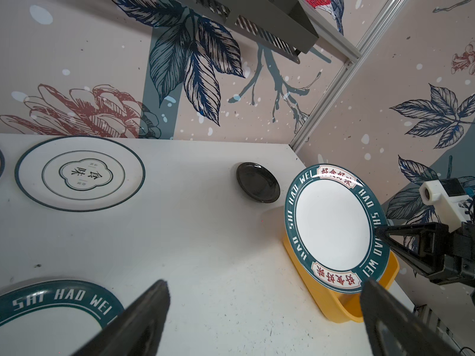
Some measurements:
Query: Would turning the camera left swing it away from or toward the yellow plastic bin at (339,306)?
[A] toward
[B] away from
Result: [B]
Query: For someone facing the lens head-on, which arm, left or right, could reach the yellow plastic bin at (339,306) without crossing their body?
[A] left
[B] right
Result: [A]
